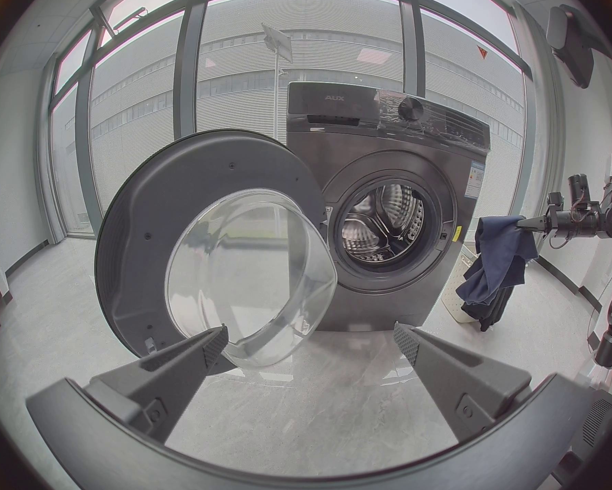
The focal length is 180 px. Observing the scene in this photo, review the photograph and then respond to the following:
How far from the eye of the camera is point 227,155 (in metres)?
0.190

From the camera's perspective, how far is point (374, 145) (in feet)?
1.200

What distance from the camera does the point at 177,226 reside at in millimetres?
174

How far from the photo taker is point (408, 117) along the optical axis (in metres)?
0.314

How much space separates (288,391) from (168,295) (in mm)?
523

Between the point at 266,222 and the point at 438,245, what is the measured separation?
0.535 meters

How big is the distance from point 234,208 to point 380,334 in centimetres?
75.9

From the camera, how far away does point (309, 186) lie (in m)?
0.332

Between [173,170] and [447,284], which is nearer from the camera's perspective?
[173,170]

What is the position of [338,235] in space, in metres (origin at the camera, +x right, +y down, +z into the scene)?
(0.090, -0.025, 0.491)

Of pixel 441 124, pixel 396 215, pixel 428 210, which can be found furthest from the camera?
pixel 396 215

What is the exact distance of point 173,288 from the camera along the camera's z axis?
0.617 feet

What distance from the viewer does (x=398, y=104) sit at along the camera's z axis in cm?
31.2

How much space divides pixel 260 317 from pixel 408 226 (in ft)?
2.479

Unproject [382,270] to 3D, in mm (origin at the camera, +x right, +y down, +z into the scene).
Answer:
(255, 87, 565)

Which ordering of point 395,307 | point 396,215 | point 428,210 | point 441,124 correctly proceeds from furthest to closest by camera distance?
point 396,215 > point 395,307 > point 428,210 > point 441,124

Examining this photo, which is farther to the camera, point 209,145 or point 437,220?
point 437,220

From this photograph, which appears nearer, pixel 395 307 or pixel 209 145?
pixel 209 145

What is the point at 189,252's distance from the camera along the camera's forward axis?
19.1 centimetres

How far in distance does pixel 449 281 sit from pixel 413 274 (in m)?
0.455

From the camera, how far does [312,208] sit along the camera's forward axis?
364mm

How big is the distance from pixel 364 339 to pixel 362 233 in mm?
462

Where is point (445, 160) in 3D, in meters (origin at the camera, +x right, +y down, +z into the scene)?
(0.367, -0.219, 0.362)
